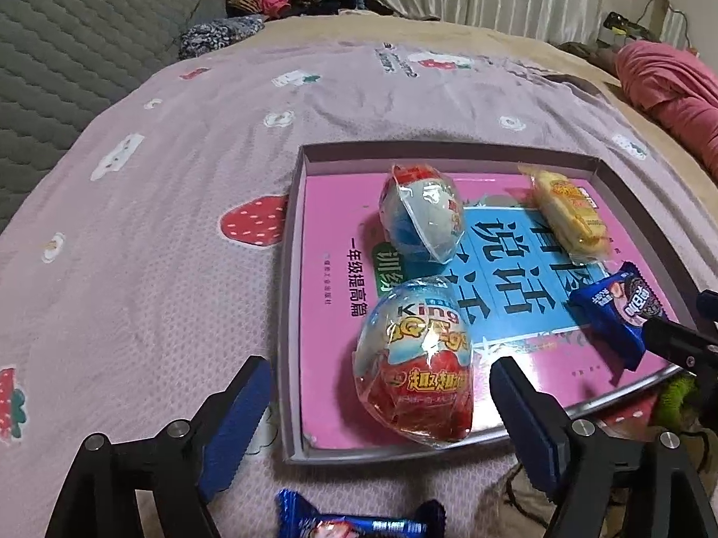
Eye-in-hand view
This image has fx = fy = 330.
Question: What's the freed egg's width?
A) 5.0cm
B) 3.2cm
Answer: A)

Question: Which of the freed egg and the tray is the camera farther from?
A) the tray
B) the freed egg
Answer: A)

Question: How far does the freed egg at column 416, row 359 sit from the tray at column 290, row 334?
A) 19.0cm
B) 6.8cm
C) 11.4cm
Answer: B)

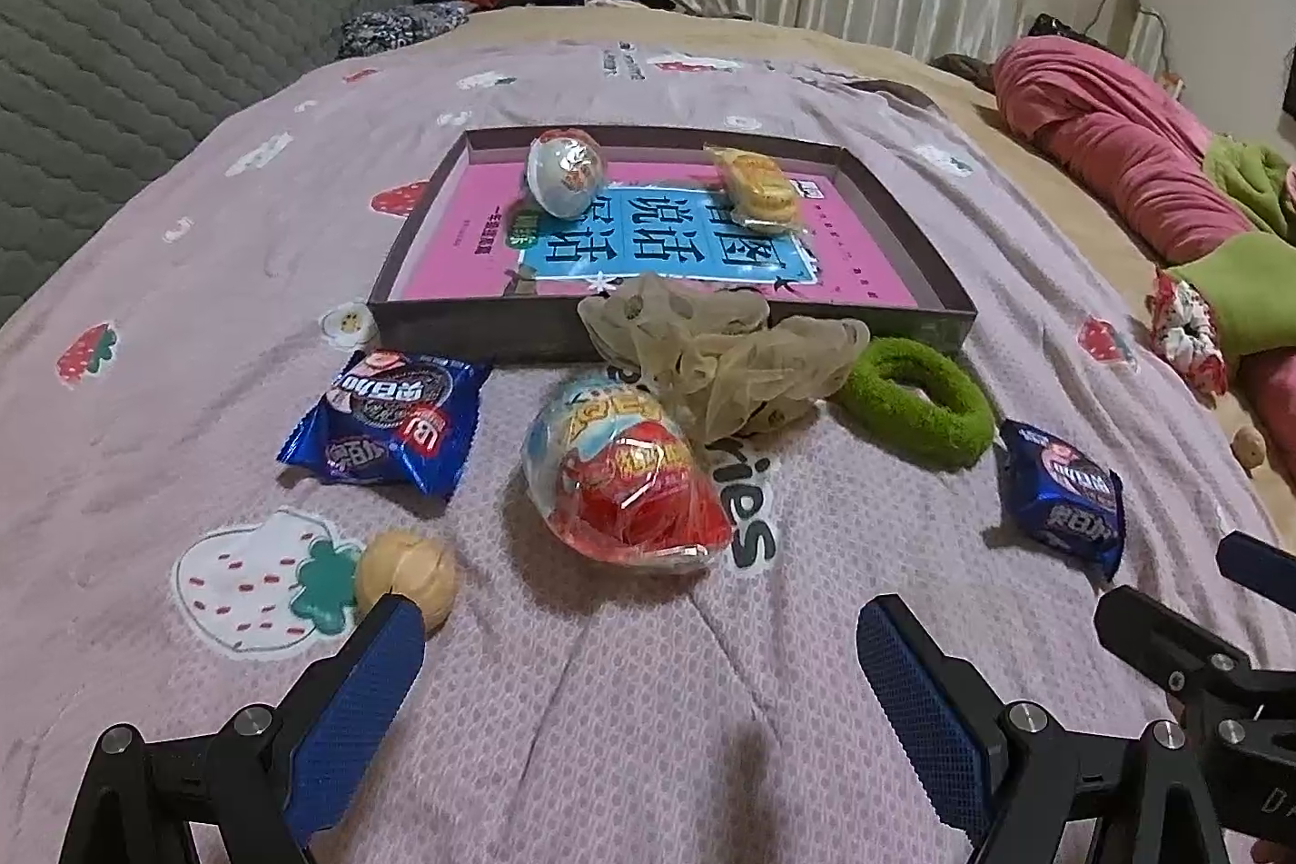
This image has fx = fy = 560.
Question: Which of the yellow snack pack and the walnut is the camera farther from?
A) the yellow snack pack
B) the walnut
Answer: A)

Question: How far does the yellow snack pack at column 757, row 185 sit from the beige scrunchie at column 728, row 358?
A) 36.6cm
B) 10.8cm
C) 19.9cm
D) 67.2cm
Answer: C)

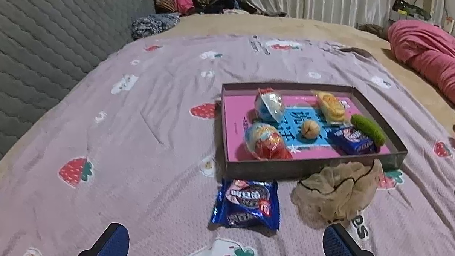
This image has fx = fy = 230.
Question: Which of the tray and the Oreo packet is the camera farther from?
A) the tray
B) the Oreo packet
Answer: A)

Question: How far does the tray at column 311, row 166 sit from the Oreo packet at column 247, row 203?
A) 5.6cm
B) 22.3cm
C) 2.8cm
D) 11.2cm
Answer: D)

